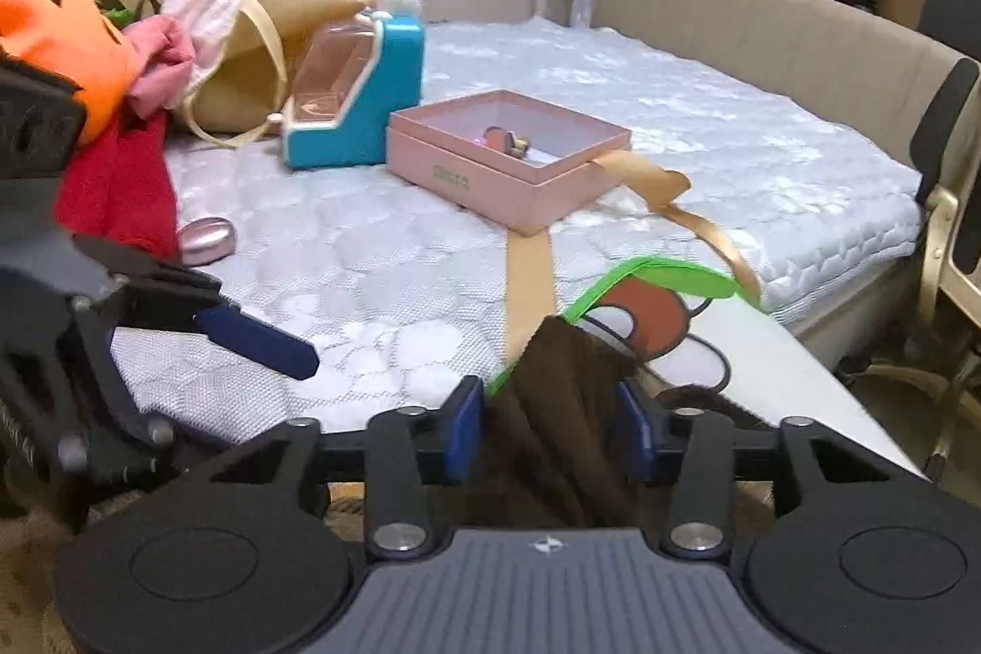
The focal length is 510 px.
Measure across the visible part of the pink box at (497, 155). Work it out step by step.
True size ≈ 24.0 cm
Opposite edges: (390, 120), (604, 191)
Size in the image = √((604 − 390)² + (191 − 120)²) = 225 px
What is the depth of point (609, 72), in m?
1.135
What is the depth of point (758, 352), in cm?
32.9
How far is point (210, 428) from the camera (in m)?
0.237
